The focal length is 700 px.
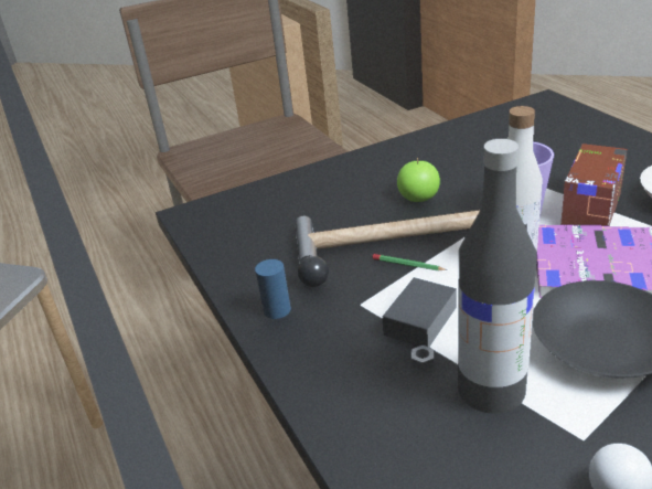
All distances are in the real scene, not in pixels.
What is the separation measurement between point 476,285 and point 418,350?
0.187m

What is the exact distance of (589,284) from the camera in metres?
0.874

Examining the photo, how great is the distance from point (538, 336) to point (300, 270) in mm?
331

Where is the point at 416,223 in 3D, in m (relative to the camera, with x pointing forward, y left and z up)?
(1.047, -0.135, 0.031)

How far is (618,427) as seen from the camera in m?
0.722

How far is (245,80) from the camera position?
8.659 ft

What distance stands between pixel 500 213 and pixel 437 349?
0.855 ft

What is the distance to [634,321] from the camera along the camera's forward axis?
841mm

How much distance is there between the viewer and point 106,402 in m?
0.319

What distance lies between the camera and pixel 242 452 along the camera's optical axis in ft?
5.380

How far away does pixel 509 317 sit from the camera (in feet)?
2.237

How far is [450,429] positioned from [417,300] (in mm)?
186

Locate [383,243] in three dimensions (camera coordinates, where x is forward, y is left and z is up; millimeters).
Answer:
(1056, -86, 2)

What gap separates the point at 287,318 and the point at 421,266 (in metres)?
0.206

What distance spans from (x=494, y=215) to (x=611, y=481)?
26.0cm

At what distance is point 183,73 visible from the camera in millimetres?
1899

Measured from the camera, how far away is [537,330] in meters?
0.814

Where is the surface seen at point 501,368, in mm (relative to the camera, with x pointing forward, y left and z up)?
(718, -181, -128)
